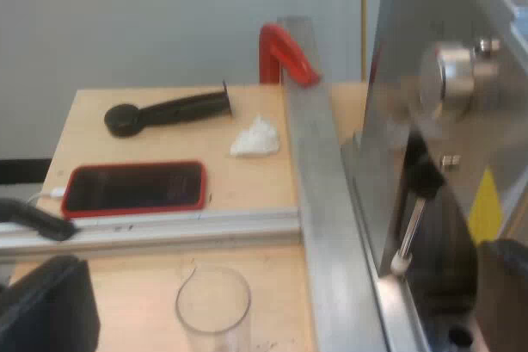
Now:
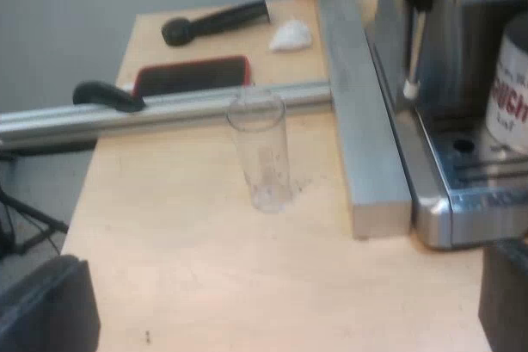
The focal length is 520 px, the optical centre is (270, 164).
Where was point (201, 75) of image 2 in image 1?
[149, 185]
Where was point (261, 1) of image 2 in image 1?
[223, 92]
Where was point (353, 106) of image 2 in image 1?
[328, 260]
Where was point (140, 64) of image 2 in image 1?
[75, 162]
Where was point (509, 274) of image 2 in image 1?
on the gripper
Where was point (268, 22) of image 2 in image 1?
[230, 115]
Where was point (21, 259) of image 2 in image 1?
out of view
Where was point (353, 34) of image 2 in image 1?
[327, 155]
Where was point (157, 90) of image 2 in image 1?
[94, 203]
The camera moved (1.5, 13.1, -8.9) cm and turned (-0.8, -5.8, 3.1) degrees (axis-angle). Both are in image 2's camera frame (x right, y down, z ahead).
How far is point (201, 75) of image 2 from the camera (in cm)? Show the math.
In image 1: (149, 185)
Lens distortion: small
Corrected for the turn = (149, 185) rotated by (0.8, 5.8, -3.1) degrees = (205, 182)
Shift in y = 182 - 75 = 107 px
Pixels from centre = 182 - 164 = 18 px
Depth = (focal length * move down - pixels from centre * move ahead) / shift = (520 * 13.1 - 18 * (-8.9)) / 107 = (6812 - (-160.2)) / 107 = 6972.2 / 107 = 65.2 cm
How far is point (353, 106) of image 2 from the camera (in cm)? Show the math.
In image 1: (328, 260)
Lens distortion: small
Corrected for the turn = (328, 260) rotated by (0.8, 5.8, -3.1) degrees = (387, 249)
Shift in y = 249 - 106 = 143 px
Pixels from centre = 249 - 164 = 85 px
Depth = (focal length * move down - pixels from centre * move ahead) / shift = (520 * 13.1 - 85 * (-8.9)) / 143 = (6812 - (-756.5)) / 143 = 7568.5 / 143 = 52.9 cm
